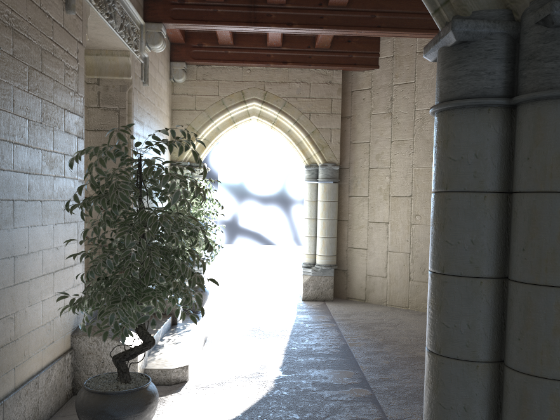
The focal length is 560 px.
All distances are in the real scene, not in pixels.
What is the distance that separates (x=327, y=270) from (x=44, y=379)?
4520mm

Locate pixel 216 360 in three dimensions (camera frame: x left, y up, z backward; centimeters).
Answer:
(50, -118, -437)

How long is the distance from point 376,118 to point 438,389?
577 cm

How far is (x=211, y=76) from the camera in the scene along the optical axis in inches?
281

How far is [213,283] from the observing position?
27.9 ft

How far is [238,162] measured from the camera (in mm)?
9014

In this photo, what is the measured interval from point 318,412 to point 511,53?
2456 millimetres

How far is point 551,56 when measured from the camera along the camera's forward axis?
54.1 inches

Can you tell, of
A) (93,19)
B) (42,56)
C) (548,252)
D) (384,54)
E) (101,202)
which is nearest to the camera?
(548,252)

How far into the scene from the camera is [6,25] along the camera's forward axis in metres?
2.67

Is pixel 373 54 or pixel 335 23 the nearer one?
pixel 335 23

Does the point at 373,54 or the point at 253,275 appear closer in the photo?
the point at 373,54

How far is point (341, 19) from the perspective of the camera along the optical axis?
554 centimetres

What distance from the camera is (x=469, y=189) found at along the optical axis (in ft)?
4.98

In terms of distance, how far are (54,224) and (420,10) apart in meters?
4.04

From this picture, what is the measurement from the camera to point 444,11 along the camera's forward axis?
1.56 m

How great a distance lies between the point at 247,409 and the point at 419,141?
14.0 feet

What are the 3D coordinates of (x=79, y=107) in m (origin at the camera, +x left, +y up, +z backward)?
(1.29, 0.66, -3.68)

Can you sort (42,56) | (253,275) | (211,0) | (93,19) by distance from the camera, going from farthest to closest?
1. (253,275)
2. (211,0)
3. (93,19)
4. (42,56)

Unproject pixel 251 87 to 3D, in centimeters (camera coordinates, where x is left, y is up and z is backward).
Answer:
(35, 153, -714)

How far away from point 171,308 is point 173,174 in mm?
699

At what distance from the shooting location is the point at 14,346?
2739 mm

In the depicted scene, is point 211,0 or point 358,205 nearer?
point 211,0
